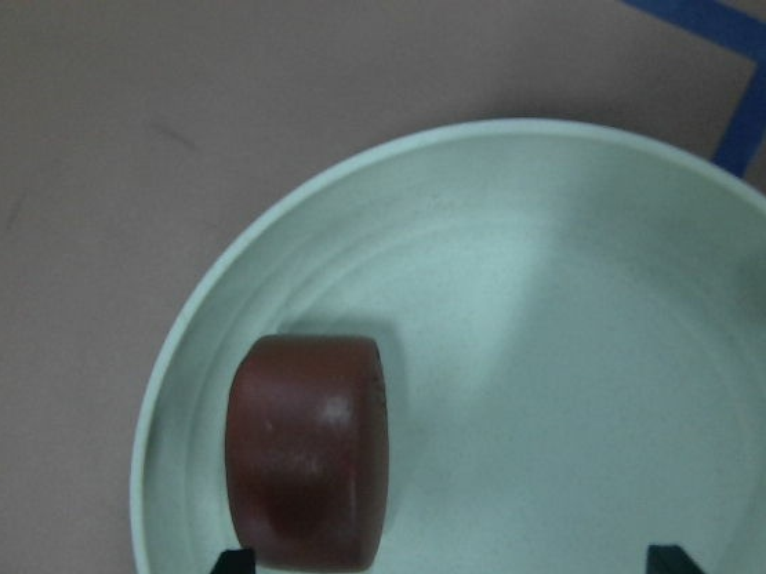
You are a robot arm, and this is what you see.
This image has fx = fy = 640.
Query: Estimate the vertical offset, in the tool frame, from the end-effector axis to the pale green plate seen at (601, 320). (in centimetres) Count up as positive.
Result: 6
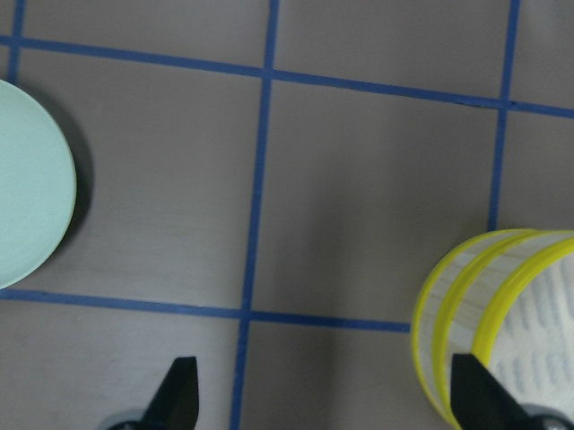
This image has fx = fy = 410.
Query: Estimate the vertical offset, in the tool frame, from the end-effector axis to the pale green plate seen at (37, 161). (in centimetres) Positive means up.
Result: 8
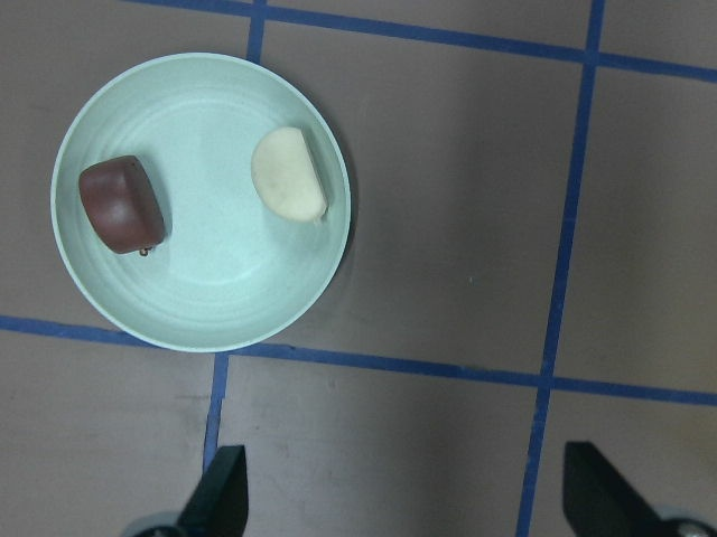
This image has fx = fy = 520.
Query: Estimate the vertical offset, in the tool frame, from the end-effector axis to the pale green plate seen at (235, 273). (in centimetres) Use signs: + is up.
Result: 3
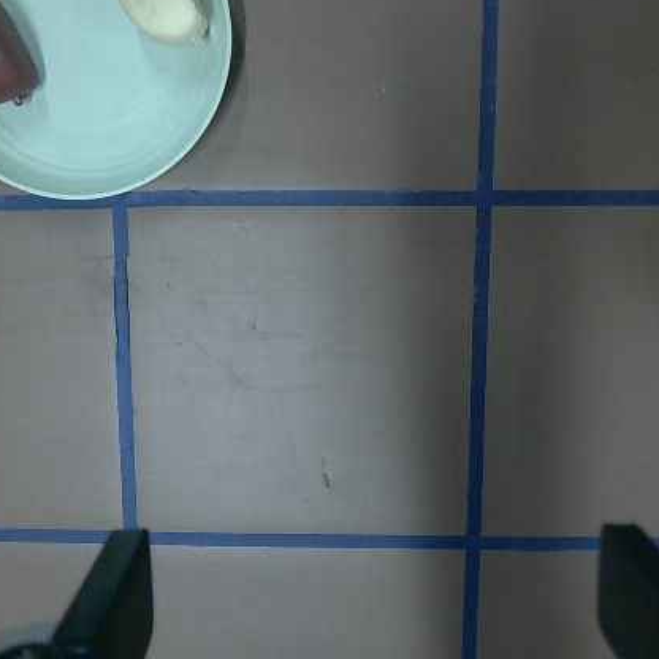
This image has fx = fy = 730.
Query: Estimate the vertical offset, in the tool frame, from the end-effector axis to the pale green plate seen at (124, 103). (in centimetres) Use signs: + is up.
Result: 14
